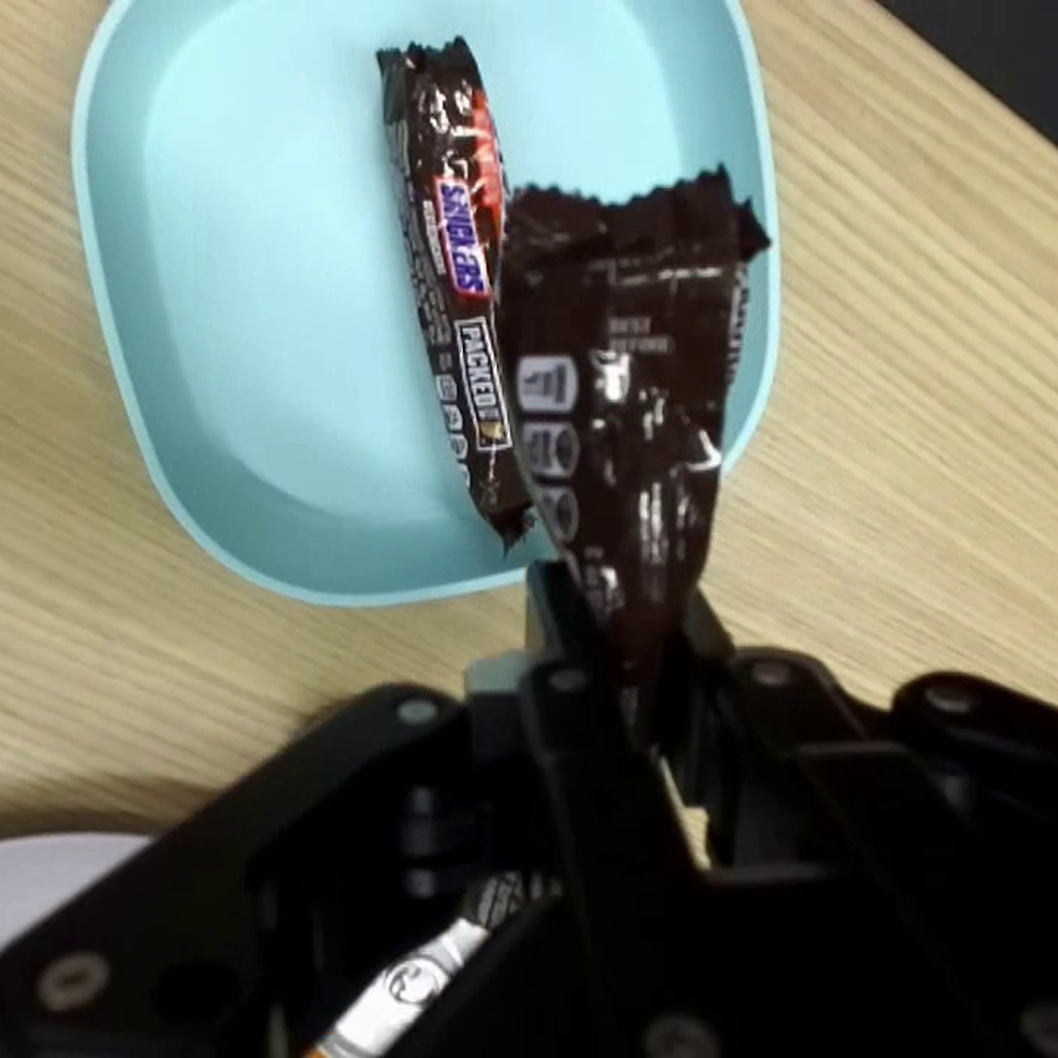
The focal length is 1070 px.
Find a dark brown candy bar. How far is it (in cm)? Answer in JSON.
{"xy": [441, 134], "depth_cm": 27.8}
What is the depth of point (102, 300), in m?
0.275
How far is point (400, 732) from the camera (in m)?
0.118
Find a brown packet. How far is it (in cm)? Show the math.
Location: (623, 274)
Endpoints: (516, 413), (721, 454)
Span in the image = sqrt((721 - 516)**2 + (454 - 413)**2) = 209 px
True span ~ 2.7 cm
Depth = focal length * true span / span in the image = 1070 * 2.7 / 209 = 13.8 cm
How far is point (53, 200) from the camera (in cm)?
29.7
